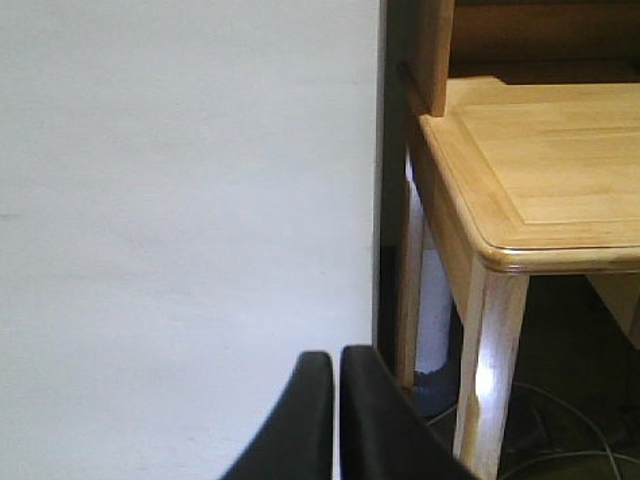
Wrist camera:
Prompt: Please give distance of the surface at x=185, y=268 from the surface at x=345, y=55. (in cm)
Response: 34.9 cm

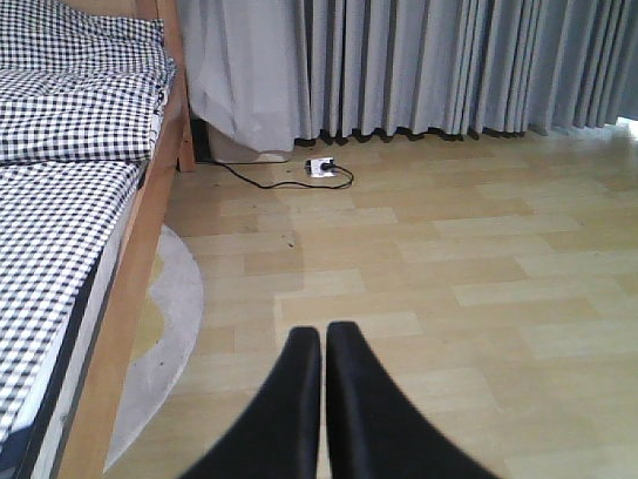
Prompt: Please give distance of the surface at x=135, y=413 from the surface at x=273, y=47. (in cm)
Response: 147.4 cm

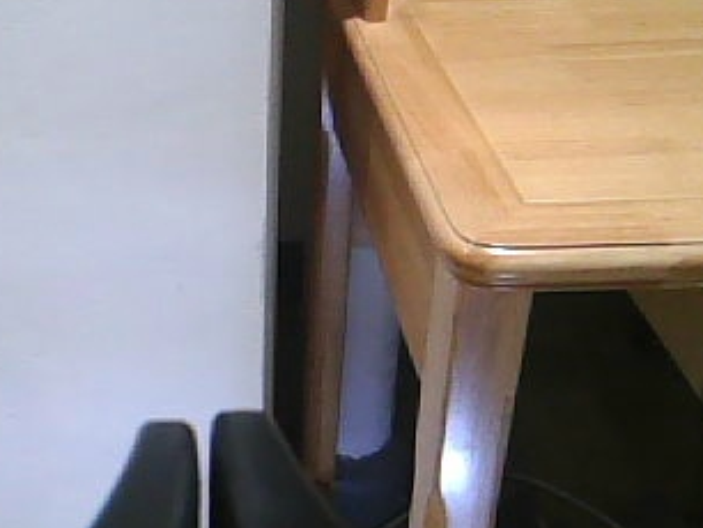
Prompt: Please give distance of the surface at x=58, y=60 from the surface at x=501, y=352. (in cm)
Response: 37.1 cm

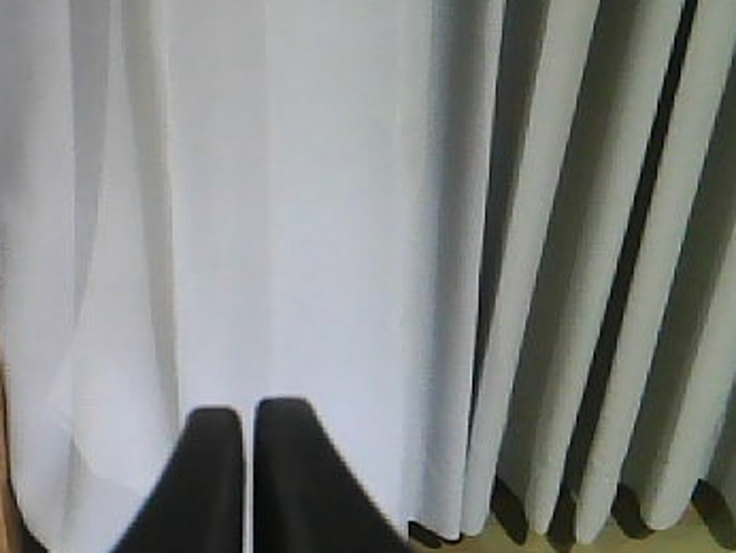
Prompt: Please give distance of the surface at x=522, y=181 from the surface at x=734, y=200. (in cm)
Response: 24.1 cm

